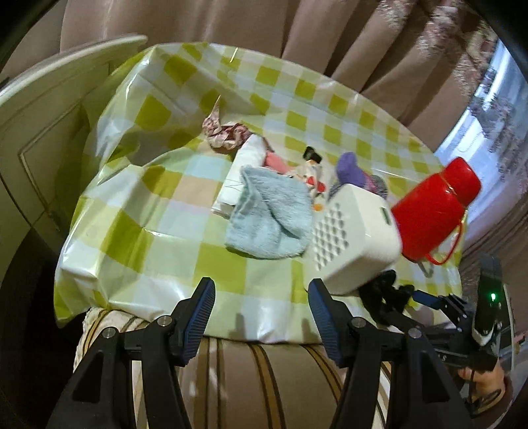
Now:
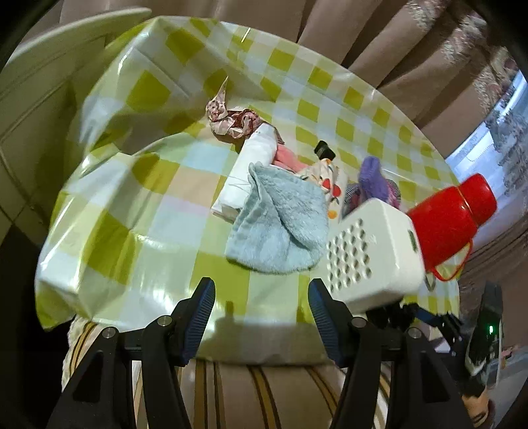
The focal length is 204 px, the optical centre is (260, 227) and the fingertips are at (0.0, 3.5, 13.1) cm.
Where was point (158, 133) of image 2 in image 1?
[162, 148]
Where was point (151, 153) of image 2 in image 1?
[158, 165]
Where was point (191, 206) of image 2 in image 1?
[194, 207]
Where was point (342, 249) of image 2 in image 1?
[325, 232]
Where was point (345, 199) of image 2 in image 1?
[329, 193]
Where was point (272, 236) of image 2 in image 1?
[263, 226]
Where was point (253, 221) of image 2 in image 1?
[246, 213]
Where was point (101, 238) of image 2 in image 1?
[118, 232]
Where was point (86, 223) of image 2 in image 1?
[105, 221]
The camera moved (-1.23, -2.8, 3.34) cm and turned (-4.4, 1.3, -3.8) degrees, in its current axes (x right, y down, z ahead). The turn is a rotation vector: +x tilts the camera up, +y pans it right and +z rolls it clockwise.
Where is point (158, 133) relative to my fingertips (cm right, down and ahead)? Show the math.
In image 1: (162, 148)
Lens distortion: too large to triangulate
Depth by eye ≈ 24.0 cm
Right of the camera ≈ -14.4 cm
Down from the camera ≈ -13.3 cm
Offset = (right, down, depth) − fingertips = (-14.4, -13.3, 24.0) − (0.0, 3.5, 13.1) = (-14.4, -16.8, 10.9) cm
Would the fingertips close on that exact spot? no
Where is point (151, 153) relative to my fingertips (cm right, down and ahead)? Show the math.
In image 1: (158, 165)
Lens distortion: too large to triangulate
Depth by eye ≈ 22.4 cm
Right of the camera ≈ -14.1 cm
Down from the camera ≈ -9.6 cm
Offset = (right, down, depth) − fingertips = (-14.1, -9.6, 22.4) − (0.0, 3.5, 13.1) = (-14.1, -13.1, 9.3) cm
Would the fingertips close on that exact spot? no
